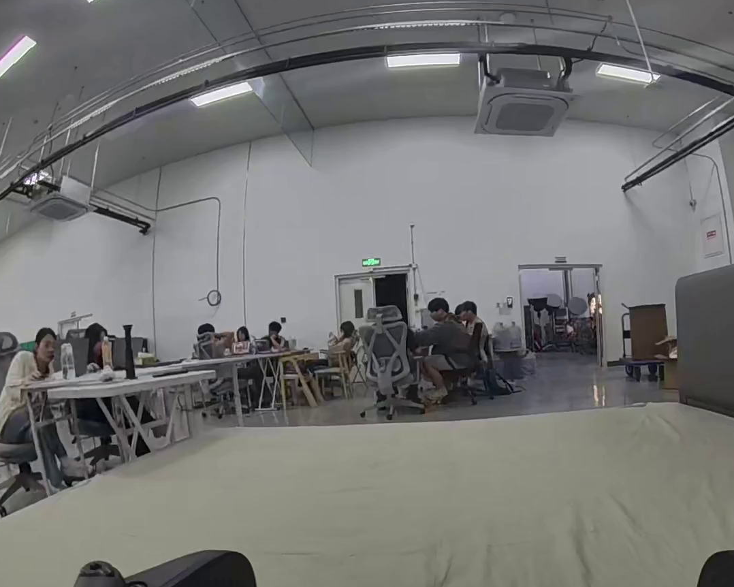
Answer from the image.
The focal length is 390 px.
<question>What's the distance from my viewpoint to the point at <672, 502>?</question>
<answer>It's roughly 0.45 metres from the lens.</answer>
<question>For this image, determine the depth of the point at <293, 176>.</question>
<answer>I'd say 8.02 metres.</answer>
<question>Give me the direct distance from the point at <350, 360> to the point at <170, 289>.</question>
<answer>About 4.95 metres.</answer>
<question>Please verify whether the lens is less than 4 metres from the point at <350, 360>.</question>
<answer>no</answer>
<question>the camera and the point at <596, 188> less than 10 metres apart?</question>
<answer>yes</answer>
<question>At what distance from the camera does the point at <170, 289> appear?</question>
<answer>Estimated at 8.28 metres.</answer>
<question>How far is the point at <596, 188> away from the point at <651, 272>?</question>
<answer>They're about 2.11 metres apart.</answer>
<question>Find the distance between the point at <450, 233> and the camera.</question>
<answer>Around 7.31 metres.</answer>
